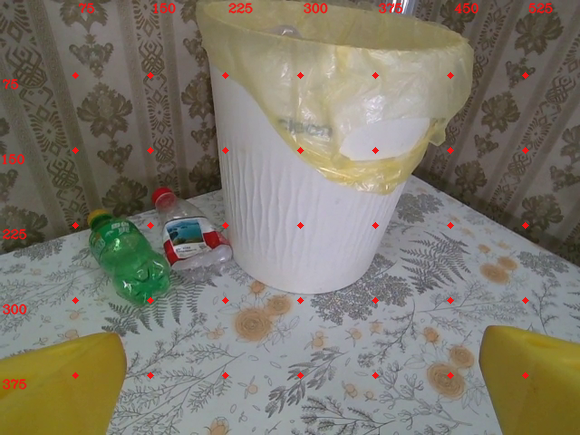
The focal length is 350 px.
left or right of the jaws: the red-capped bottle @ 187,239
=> left
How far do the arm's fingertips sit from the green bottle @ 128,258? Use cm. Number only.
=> 35.7
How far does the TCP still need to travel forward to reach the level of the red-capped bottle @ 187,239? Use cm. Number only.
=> 33.0
